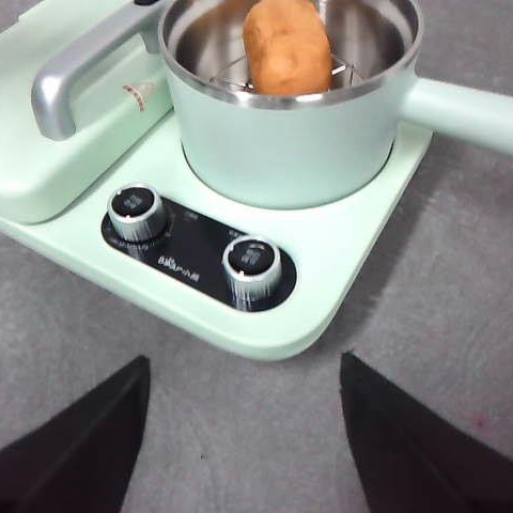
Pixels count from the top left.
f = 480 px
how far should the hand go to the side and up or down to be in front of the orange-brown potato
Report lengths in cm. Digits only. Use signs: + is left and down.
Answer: -2.6, -8.5
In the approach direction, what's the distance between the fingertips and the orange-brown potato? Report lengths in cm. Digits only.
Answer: 20.8
